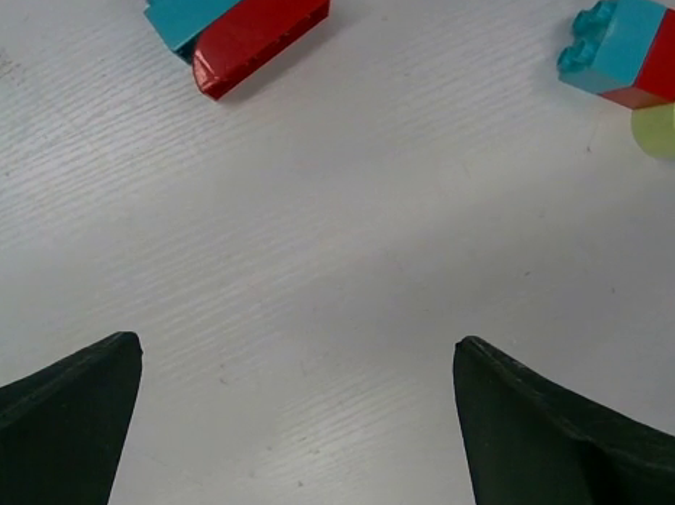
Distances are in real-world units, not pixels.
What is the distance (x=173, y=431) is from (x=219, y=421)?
0.079 ft

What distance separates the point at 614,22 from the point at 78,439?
23.6 cm

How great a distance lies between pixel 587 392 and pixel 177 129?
23.6 centimetres

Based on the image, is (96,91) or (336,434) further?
(336,434)

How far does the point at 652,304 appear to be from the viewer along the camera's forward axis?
0.28 meters

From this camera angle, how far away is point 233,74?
23.3 cm

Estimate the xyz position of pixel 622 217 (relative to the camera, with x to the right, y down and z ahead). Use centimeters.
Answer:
(13.3, -1.6, 27.1)

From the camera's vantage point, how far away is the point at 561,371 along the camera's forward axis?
28.1 centimetres

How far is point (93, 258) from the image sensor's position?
0.859ft

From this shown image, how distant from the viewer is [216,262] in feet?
0.87

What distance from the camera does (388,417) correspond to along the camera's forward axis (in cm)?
28.1

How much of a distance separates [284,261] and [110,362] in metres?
0.14

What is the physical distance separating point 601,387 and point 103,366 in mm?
248

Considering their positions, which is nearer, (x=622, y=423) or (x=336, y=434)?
(x=622, y=423)

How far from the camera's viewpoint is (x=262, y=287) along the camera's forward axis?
26.8 cm

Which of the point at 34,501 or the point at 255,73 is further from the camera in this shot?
the point at 255,73

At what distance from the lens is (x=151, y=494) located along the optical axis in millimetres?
281

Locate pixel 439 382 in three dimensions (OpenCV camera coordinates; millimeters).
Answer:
(50, 65, 279)

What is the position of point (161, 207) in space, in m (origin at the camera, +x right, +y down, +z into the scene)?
(-0.081, -0.021, 0.260)

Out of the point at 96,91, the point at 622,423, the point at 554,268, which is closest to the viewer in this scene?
the point at 622,423

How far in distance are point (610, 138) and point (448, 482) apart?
185mm

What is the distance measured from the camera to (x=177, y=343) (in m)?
0.27

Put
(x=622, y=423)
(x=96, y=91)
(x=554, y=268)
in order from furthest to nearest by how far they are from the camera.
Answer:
(x=554, y=268)
(x=96, y=91)
(x=622, y=423)
